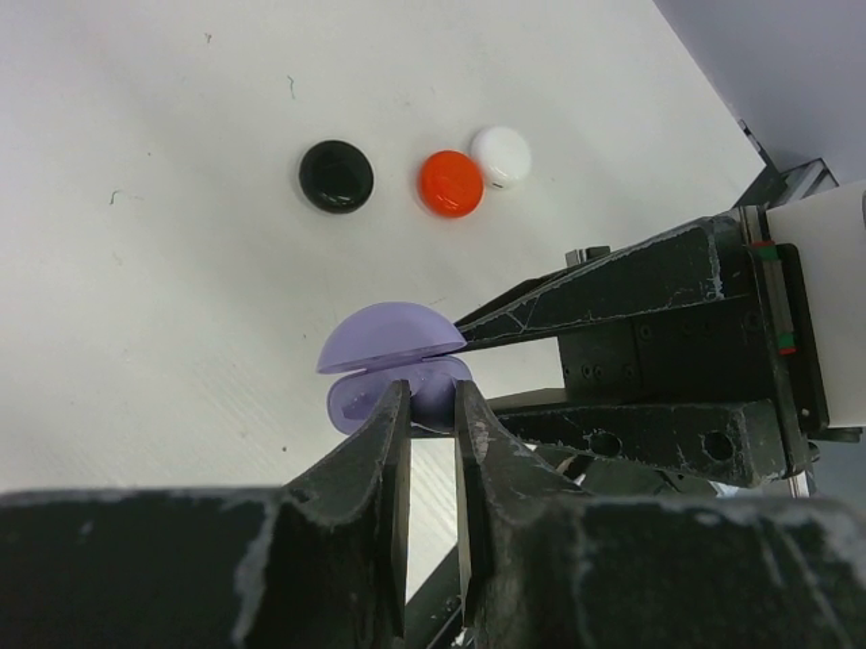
**Question:** I'm wondering whether the red disc at 449,181 is less wide than 20 mm.
**Answer:** Nope

**Question:** What's the distance from my viewpoint to the black disc at 334,175?
**Answer:** 343 mm

**Question:** In this image, is the black disc at 334,175 narrower than 20 mm?
**Answer:** Nope

**Question:** I need the actual distance from the black disc at 334,175 to the red disc at 449,181, not the on-screen one.
**Answer:** 81 mm

